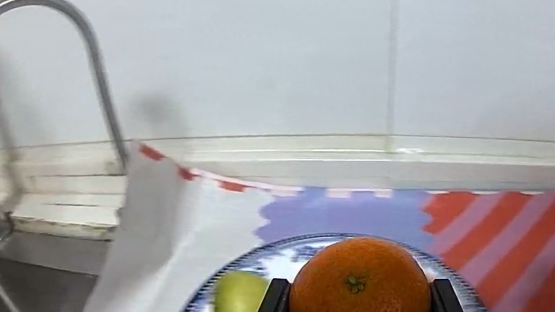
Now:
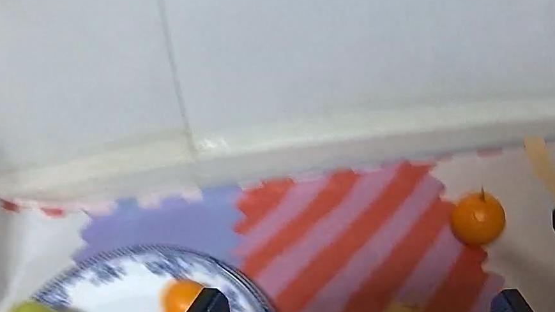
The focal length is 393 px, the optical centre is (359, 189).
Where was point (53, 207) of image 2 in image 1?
[234, 182]
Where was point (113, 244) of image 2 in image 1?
[303, 226]
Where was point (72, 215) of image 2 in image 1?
[252, 193]
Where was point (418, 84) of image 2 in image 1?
out of view
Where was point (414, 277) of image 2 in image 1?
out of view
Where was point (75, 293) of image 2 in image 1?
[273, 267]
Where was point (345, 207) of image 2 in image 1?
[515, 223]
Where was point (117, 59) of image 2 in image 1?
[336, 58]
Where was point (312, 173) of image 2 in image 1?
[489, 189]
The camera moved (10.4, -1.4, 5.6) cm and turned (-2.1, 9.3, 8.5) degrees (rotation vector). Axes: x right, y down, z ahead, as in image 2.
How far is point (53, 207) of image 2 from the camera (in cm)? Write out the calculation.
Same point in image 1: (234, 182)
Lens distortion: too large to triangulate
Depth ≈ 29.0 cm
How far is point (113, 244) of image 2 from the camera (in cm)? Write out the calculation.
Same point in image 1: (303, 226)
Lens distortion: too large to triangulate
Depth ≈ 28.0 cm
